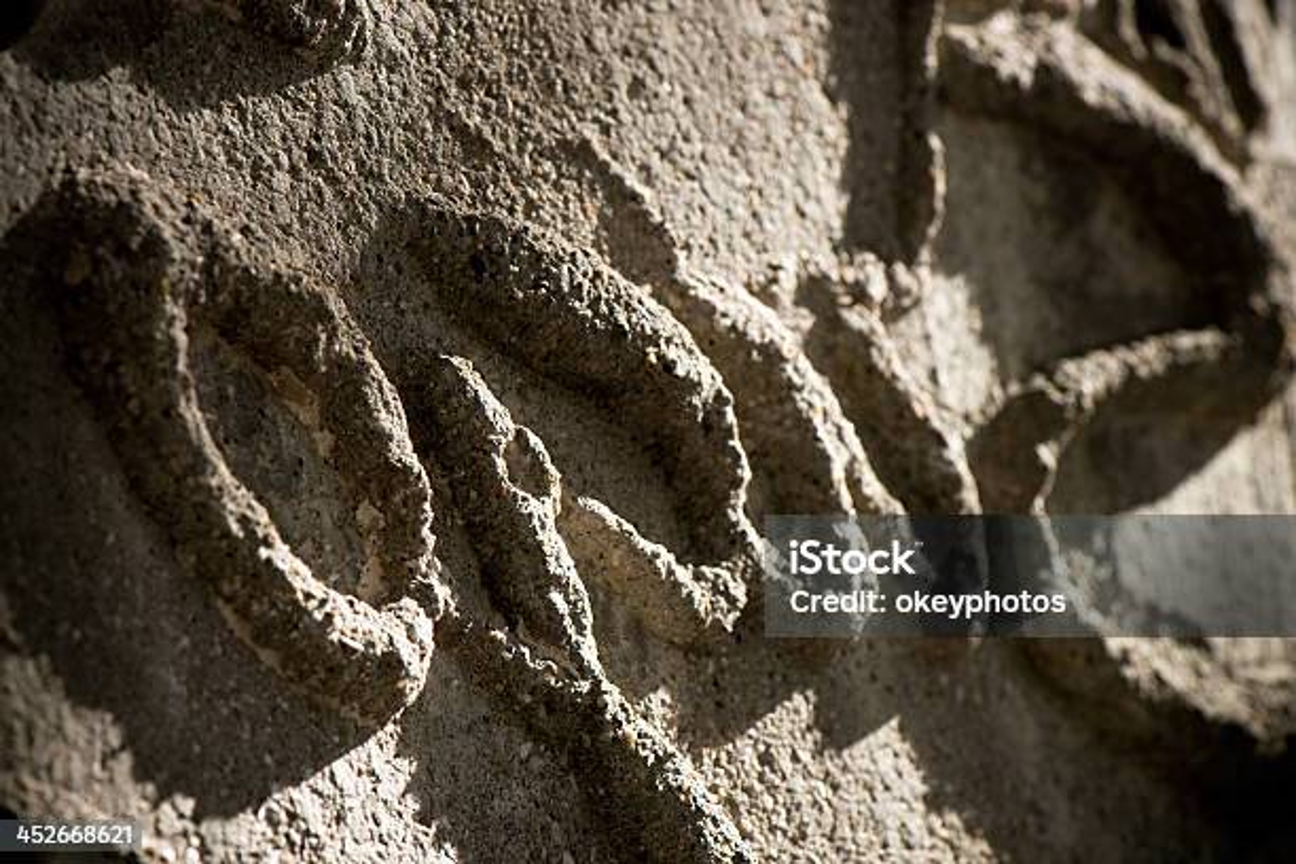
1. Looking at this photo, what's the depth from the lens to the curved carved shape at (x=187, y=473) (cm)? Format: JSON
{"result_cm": 38}
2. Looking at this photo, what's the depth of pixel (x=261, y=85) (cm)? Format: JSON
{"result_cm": 41}
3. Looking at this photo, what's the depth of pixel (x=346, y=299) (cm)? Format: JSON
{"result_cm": 41}
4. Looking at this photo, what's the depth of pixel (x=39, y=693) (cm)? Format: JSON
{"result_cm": 36}
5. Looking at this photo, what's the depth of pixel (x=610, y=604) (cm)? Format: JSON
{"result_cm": 43}
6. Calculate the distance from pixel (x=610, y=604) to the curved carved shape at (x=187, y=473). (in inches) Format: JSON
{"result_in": 3}
